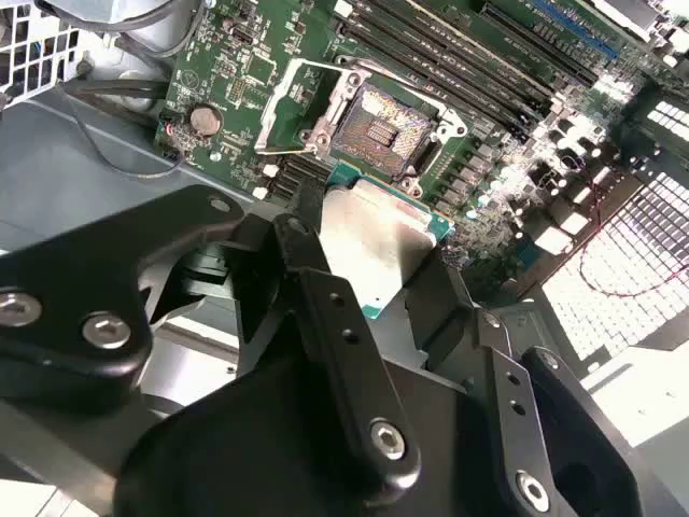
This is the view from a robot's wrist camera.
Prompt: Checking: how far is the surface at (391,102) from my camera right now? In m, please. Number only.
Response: 0.287

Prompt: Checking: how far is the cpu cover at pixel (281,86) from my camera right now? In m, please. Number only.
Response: 0.284

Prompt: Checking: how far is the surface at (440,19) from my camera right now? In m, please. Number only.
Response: 0.257

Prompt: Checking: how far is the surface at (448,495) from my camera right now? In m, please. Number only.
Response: 0.068

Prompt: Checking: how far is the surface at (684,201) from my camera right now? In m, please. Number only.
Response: 0.253

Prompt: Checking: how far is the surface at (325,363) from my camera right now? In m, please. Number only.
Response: 0.073

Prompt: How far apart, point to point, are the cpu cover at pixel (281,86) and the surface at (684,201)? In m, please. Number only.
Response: 0.261

